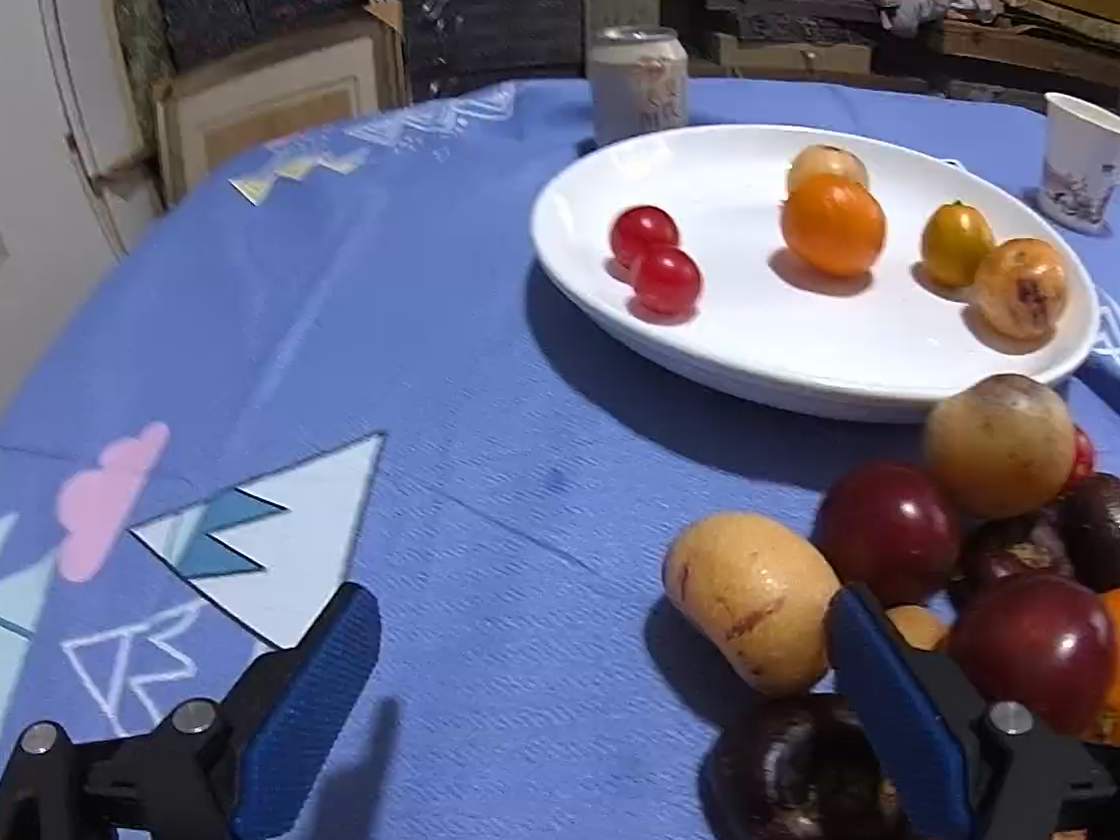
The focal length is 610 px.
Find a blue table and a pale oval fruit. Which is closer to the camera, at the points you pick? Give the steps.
Blue table: pixel (410, 391), depth ≈ 22.6 cm
Pale oval fruit: pixel (748, 614), depth ≈ 11.5 cm
Depths: 11.5 < 22.6
Closer: pale oval fruit
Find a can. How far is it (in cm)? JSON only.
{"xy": [638, 82], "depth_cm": 33.5}
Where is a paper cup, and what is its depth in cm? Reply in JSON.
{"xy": [1084, 173], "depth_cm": 28.3}
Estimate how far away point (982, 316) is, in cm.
22.3
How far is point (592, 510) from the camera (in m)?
0.181
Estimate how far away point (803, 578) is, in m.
0.116
